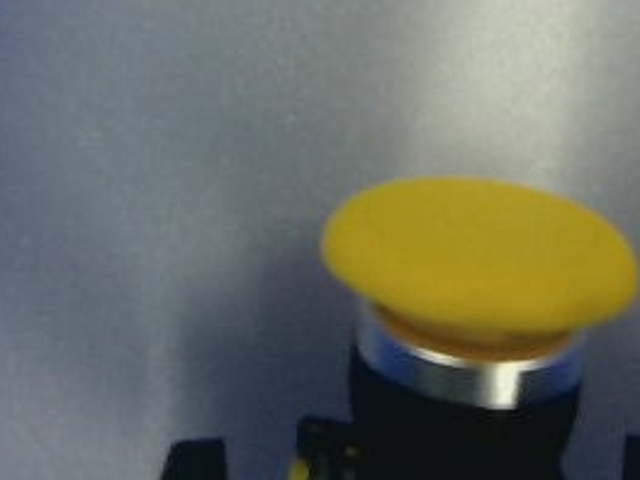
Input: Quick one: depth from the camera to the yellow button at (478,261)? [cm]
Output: Maybe 15.1 cm.
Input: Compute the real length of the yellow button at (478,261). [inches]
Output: 1.8 in, roughly.
